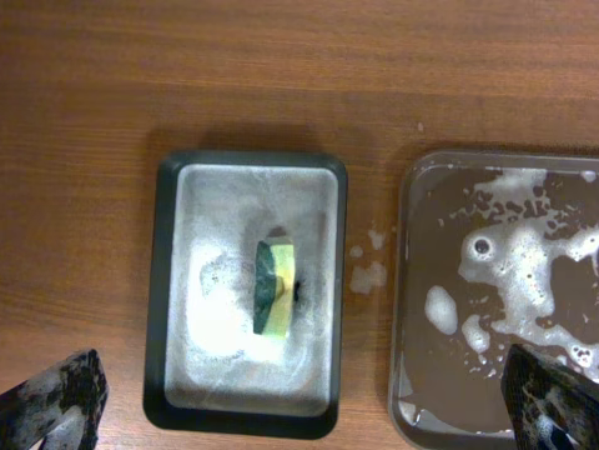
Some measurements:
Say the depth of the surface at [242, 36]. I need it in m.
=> 0.450m, roughly.
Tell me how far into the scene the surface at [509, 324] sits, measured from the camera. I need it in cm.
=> The camera is 40.6cm from the surface at [509, 324].
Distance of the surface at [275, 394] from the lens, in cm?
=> 41.5cm.
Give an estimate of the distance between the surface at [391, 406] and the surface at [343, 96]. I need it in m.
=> Around 0.327m.
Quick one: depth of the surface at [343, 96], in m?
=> Approximately 0.437m.
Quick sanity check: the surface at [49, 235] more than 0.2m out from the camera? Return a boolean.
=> true
